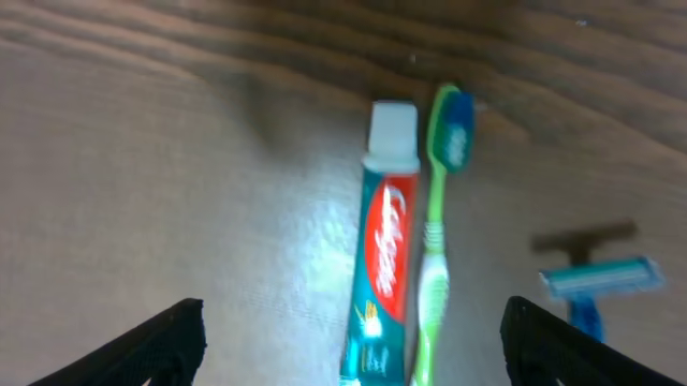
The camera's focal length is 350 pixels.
**Question:** Relative to the razor located at x=596, y=281, tell me if the toothpaste located at x=383, y=267 is right or left in the image.
**Answer:** left

**Question:** Does pushing the gripper 0.74 inches ahead make its fingertips overshoot the toothpaste located at x=383, y=267?
**Answer:** no

**Question:** Can you tell me whether moving the gripper 0.72 inches forward would bring its fingertips beyond the razor located at x=596, y=281?
**Answer:** no

